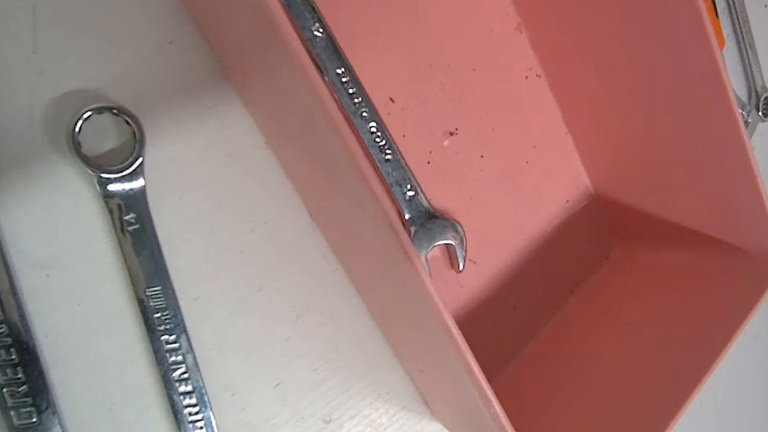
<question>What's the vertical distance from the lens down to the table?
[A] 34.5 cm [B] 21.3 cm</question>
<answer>B</answer>
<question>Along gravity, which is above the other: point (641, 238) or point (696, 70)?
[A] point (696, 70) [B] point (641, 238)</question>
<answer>A</answer>
